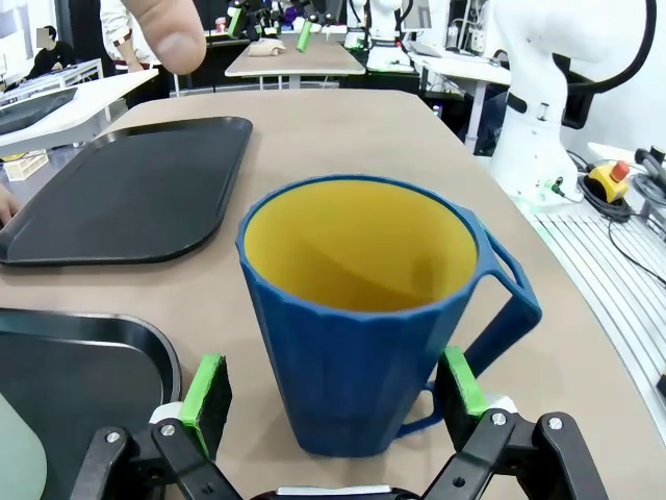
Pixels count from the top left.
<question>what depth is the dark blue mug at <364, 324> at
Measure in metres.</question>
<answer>0.090m</answer>
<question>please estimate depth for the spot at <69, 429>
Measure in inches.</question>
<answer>6.3in</answer>
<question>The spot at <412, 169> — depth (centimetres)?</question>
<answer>42.7cm</answer>
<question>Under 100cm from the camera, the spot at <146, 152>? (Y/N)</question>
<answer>Y</answer>
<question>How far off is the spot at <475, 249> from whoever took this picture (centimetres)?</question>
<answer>11.5cm</answer>
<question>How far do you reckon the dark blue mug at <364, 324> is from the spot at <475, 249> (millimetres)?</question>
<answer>49mm</answer>
